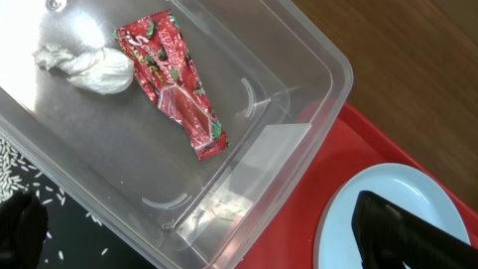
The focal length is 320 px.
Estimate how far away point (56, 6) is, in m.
0.282
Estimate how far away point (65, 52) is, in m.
0.257
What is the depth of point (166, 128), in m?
0.286
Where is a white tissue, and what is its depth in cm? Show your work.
Position in the image: (98, 69)
Opposite edges: (39, 65), (133, 73)
Apparent span = √((133 − 39)² + (73 − 65)²) = 94 px
Actual span ≈ 7.9 cm
Depth = focal length × actual span / apparent span = 320 × 7.9 / 94 = 26.9 cm
